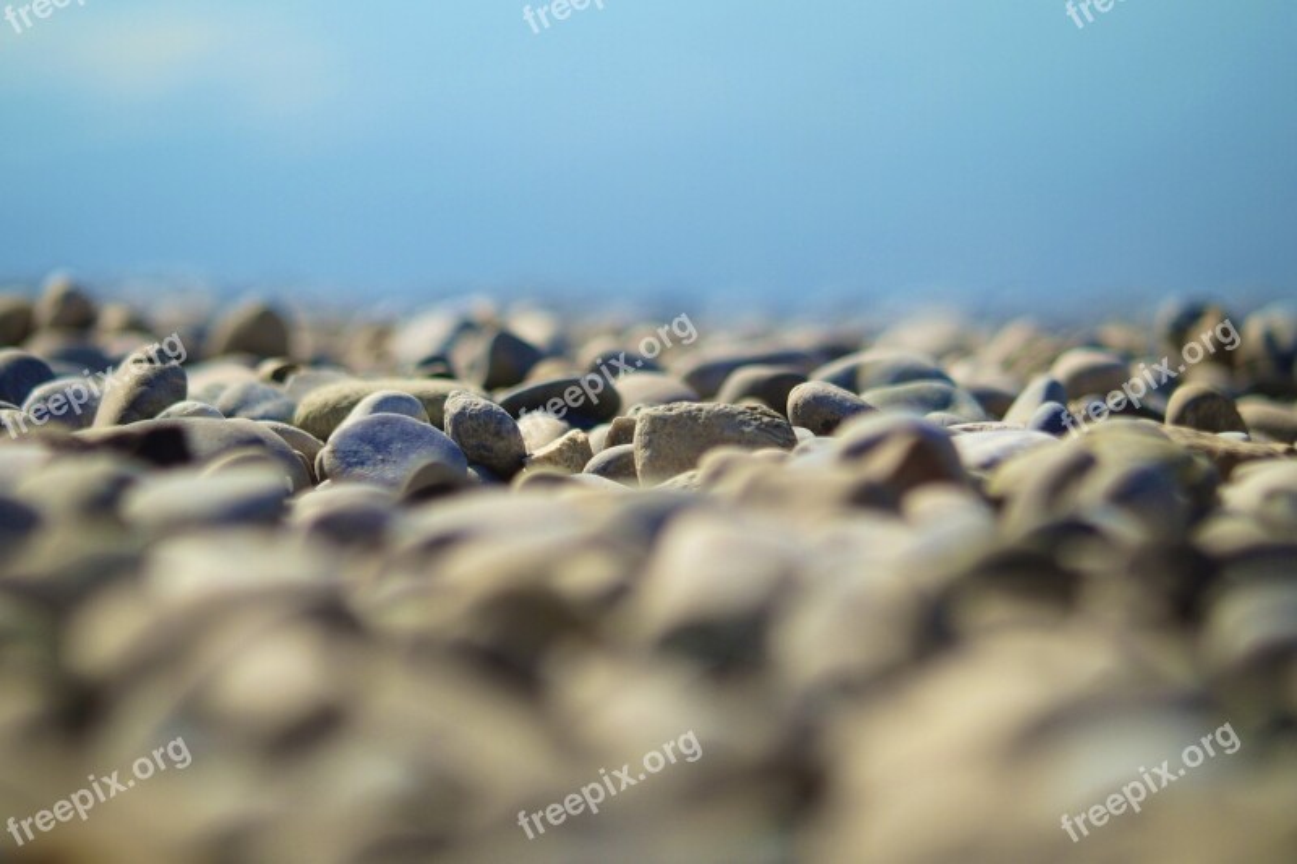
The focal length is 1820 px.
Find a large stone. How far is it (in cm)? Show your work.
Pixel: (355, 391)
Edge pixels: (294, 414), (474, 388)
Span in the image = sqrt((474 - 294)**2 + (414 - 388)**2) = 182 px
Real span ~ 7.9 cm
Distance from the camera = focal length * real span / span in the image = 1820 * 7.9 / 182 = 79.0 cm
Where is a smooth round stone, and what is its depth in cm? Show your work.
Pixel: (198, 443)
Edge pixels: (73, 433), (295, 453)
Span in the image = sqrt((295 - 73)**2 + (453 - 433)**2) = 223 px
Real span ~ 7.6 cm
Distance from the camera = focal length * real span / span in the image = 1820 * 7.6 / 223 = 62.0 cm
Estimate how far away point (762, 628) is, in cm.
44.8
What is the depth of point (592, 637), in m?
0.453
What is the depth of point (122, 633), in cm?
45.0
